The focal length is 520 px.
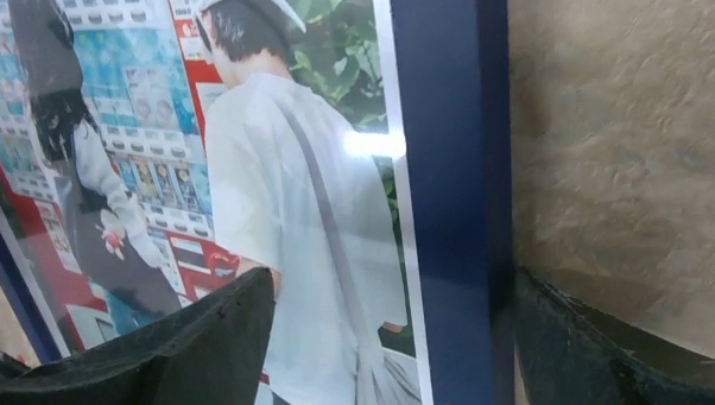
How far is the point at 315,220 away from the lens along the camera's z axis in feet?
0.555

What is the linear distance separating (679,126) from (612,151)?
0.050 ft

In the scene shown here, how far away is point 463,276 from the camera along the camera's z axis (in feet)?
0.452

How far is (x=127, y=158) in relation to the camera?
216 millimetres

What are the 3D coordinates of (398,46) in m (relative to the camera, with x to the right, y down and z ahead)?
(0.010, -0.037, 0.123)

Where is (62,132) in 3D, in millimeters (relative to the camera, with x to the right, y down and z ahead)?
(-130, -31, 236)

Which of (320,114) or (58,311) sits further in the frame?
(58,311)

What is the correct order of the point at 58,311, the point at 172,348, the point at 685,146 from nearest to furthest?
1. the point at 172,348
2. the point at 685,146
3. the point at 58,311

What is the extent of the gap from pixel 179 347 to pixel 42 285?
0.286 m

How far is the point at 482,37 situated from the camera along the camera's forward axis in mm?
109

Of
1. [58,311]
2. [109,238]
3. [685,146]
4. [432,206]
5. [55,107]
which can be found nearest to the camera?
[685,146]

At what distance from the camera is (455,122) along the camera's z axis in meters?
0.120

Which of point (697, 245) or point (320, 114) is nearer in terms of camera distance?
point (697, 245)

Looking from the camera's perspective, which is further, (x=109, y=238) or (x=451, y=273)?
(x=109, y=238)

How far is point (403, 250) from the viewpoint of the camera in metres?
0.150

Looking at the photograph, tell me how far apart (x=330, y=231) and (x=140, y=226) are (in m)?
0.109

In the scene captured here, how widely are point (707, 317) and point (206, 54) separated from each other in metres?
0.161

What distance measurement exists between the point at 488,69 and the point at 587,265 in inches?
2.36

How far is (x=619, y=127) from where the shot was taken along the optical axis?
0.113 metres

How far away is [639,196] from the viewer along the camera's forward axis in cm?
11.8

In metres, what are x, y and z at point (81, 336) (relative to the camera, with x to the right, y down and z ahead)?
(-0.166, 0.081, 0.325)

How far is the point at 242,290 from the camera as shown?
0.402ft

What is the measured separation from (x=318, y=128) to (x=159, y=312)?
15.4cm
